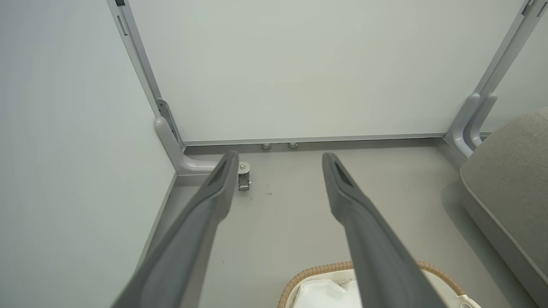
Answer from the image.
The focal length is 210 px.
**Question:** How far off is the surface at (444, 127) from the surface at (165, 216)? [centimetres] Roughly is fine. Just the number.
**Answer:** 96

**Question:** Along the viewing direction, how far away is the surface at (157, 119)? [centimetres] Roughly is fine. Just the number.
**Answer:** 49

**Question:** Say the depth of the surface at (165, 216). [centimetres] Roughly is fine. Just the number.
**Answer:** 58

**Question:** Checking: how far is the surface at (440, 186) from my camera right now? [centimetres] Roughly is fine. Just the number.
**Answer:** 65

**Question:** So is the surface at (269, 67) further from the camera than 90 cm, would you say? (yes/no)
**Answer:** No.

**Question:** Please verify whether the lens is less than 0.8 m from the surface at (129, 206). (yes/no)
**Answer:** Yes.

